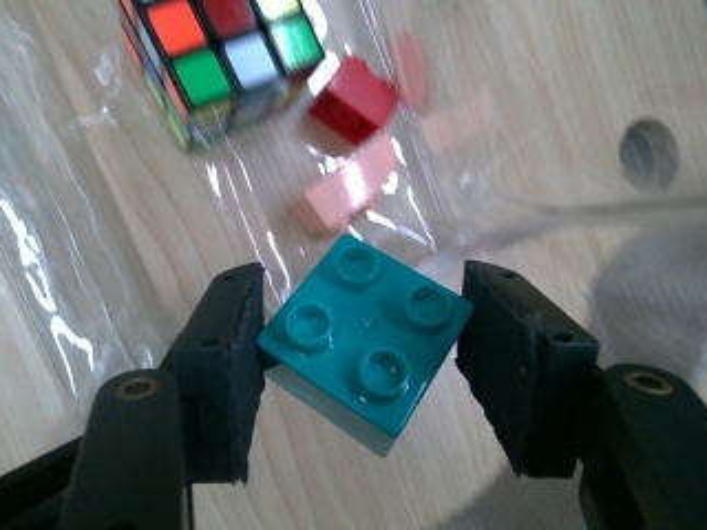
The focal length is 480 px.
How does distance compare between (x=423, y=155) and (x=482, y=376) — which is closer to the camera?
(x=482, y=376)

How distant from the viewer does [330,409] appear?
0.088m

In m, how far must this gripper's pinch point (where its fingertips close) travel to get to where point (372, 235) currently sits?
0.131

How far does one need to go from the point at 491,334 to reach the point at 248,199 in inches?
6.23

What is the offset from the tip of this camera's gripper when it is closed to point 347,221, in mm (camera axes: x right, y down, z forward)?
(-5, -27, 114)

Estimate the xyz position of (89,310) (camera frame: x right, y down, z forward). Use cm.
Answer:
(-11.2, 1.9, 19.7)

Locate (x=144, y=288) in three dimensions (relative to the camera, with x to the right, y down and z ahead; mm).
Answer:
(-91, 10, 205)

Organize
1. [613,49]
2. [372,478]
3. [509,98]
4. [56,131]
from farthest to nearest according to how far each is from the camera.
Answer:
[613,49] > [509,98] > [372,478] > [56,131]

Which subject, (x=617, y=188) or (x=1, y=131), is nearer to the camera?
(x=1, y=131)

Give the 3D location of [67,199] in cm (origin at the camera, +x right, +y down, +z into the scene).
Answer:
(-12.0, -2.7, 19.4)

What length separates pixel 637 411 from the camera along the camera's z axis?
2.47 inches

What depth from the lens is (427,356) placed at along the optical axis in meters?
0.089

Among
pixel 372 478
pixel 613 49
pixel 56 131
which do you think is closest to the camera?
pixel 56 131

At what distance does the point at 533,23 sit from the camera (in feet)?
0.915

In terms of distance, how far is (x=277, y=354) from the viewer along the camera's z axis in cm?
8.6

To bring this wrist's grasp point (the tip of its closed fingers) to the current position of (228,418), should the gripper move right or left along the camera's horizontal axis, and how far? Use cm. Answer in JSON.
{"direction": "left", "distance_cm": 2.0}

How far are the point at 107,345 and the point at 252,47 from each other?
13.6 cm

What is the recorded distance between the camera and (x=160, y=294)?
0.207 metres

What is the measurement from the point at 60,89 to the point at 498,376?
20.6 cm

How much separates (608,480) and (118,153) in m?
0.206

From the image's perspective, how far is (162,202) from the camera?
20.8 centimetres

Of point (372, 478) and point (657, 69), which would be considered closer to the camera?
point (372, 478)

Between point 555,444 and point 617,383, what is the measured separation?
0.015 m

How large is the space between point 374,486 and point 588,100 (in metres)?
0.251

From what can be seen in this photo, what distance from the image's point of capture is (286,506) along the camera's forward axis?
227 millimetres

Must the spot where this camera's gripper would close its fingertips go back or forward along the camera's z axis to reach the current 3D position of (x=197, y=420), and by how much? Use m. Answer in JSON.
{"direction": "back", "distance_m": 0.043}

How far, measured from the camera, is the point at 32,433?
0.190 m
